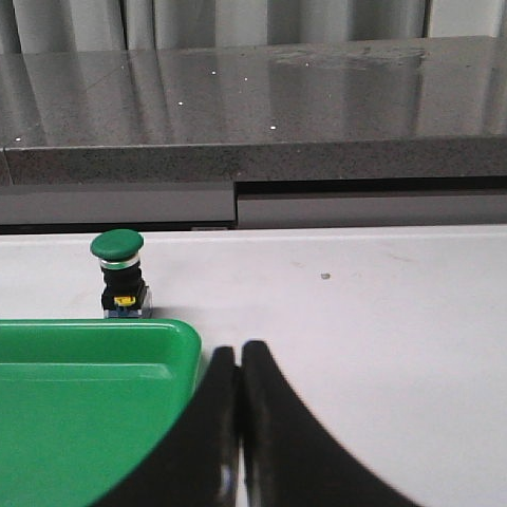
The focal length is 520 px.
Measured only along the gripper's pointing direction, how far away from the fingertips is the green button at x=119, y=243? Answer: 25.5 cm.
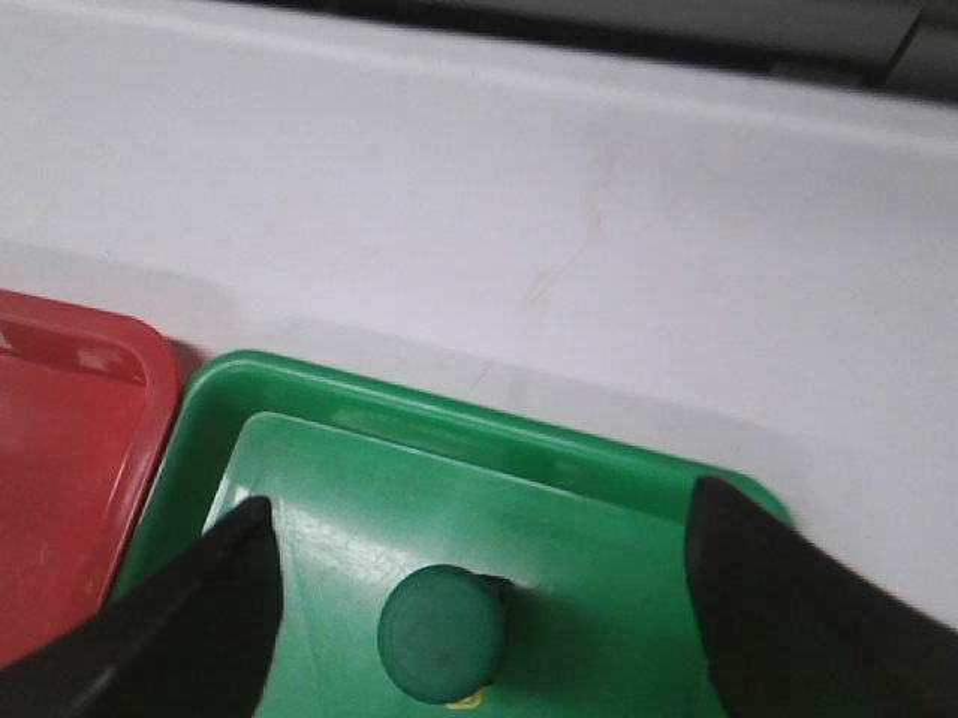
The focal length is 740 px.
Measured only along the gripper's pointing direction, how far away from the fingertips is the green button at x=440, y=621? Answer: 7.7 cm.
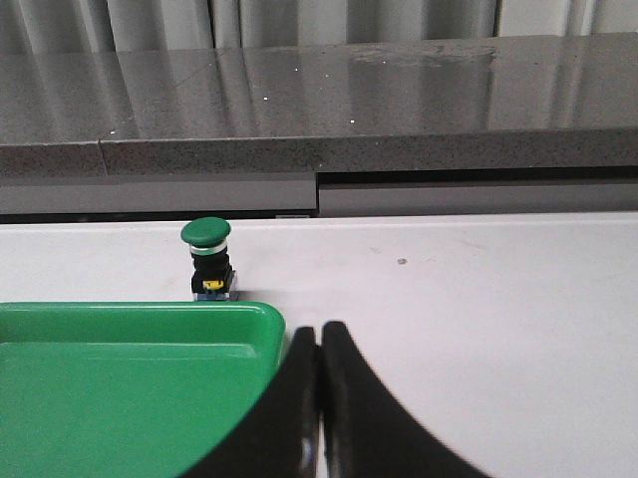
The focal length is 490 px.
Measured only along the gripper's pointing direction, how far away from the fingertips is the green tray at x=118, y=390? Answer: 17.9 cm.
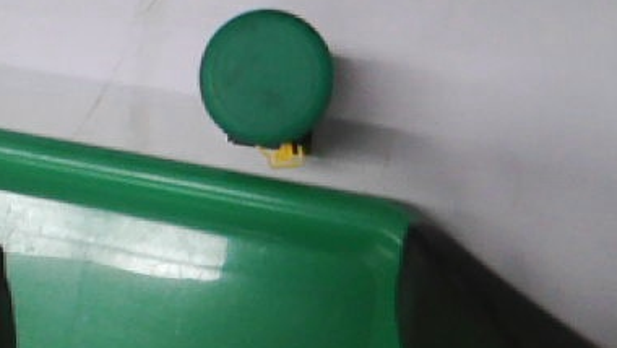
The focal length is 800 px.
Measured only along the gripper's pointing direction, how far away from the fingertips is the green tray at x=207, y=314? Answer: 14.4 cm.
